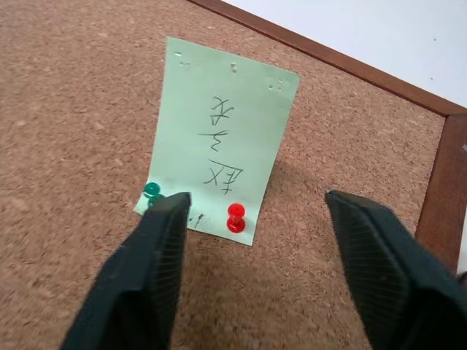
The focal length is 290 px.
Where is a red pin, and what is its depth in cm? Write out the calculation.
Pixel: (235, 217)
Edge pixels: (236, 203), (236, 232)
Size in the image = 232 - 203 = 29 px
Real size ≈ 1.2 cm
Depth = focal length * real size / size in the image = 290 * 1.2 / 29 = 12.0 cm
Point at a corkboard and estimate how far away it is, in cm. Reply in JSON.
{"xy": [74, 109], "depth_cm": 14.6}
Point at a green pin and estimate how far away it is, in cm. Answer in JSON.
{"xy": [152, 191], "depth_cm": 11.1}
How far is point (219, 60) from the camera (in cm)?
10.0
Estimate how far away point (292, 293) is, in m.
0.106
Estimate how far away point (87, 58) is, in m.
0.171
